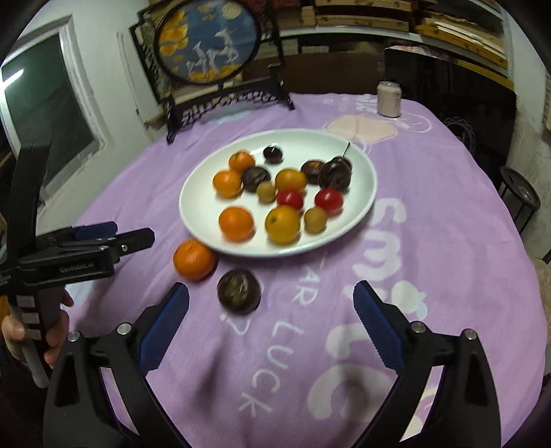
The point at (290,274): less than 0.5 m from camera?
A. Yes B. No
A
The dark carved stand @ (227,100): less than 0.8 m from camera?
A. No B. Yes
B
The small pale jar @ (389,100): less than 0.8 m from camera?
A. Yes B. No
A
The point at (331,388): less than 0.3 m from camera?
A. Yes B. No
A
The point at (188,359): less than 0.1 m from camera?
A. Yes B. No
B
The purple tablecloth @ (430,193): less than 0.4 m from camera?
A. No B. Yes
B
